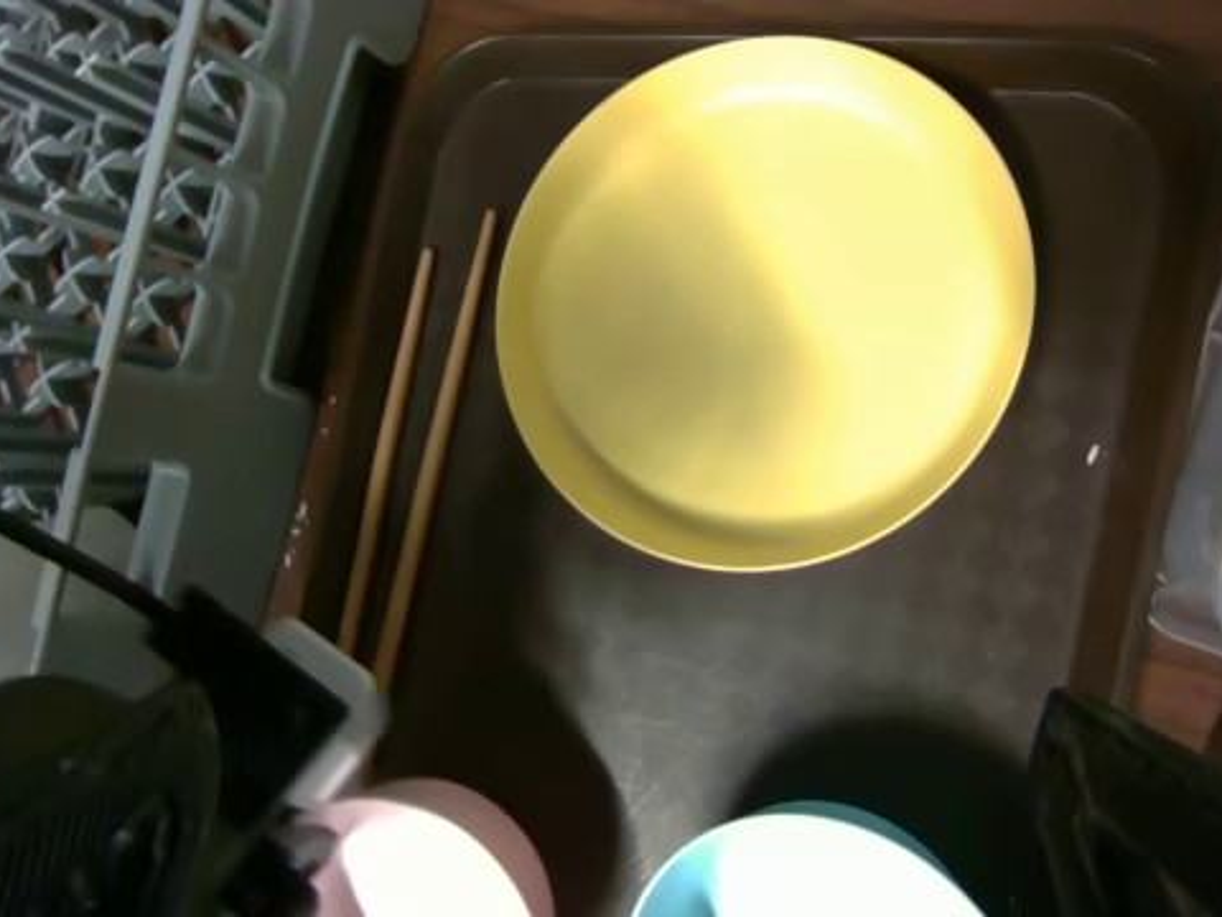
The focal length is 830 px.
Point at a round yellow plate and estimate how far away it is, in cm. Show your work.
Location: (765, 291)
Edge pixels: (500, 304), (1032, 304)
Apparent size = 1032 - 500 = 532 px
Actual size: about 18.7 cm
Depth = focal length * actual size / apparent size = 830 * 18.7 / 532 = 29.2 cm
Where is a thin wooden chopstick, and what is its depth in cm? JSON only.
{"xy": [375, 500], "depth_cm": 35.3}
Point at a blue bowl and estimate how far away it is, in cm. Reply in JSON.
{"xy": [810, 857], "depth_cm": 27.1}
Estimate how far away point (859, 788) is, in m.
0.280
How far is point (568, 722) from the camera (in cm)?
31.9
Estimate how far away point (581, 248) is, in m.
0.320
